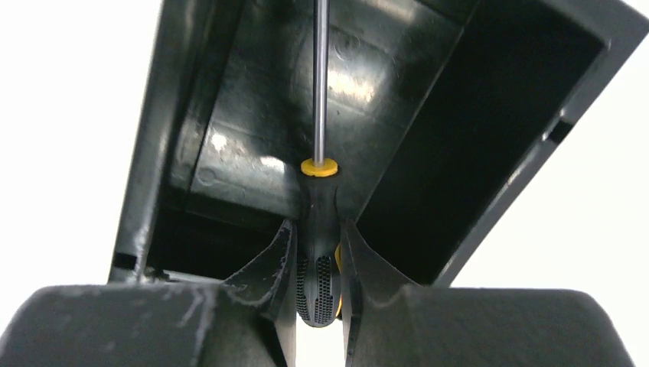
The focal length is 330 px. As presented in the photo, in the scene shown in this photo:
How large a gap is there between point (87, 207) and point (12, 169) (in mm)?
35

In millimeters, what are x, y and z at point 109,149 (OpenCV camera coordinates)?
(-105, -18, 158)

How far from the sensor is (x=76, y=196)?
167 millimetres

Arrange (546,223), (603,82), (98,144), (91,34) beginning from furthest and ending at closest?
(546,223) → (98,144) → (91,34) → (603,82)

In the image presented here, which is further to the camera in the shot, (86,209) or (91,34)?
(86,209)

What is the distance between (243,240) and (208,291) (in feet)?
0.49

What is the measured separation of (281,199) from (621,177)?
0.23 metres

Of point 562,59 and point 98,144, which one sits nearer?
point 562,59

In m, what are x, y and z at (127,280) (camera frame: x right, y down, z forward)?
(-0.068, 0.032, 0.112)

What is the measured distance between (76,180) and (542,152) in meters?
0.20

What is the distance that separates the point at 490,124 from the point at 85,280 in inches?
9.05

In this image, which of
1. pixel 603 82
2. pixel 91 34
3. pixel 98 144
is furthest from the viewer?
pixel 98 144

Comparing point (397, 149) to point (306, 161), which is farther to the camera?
point (397, 149)

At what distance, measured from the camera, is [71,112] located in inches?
5.78

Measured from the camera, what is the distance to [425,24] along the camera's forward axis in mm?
151

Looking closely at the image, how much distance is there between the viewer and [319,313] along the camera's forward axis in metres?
0.14

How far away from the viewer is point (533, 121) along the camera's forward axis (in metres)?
0.11

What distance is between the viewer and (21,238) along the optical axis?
0.17m

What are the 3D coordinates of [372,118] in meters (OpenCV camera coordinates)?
(0.024, -0.035, 0.169)

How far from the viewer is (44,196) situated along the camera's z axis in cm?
16.4

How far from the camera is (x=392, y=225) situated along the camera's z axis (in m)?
0.17

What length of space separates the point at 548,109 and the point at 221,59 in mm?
123

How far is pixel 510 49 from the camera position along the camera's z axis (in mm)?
122
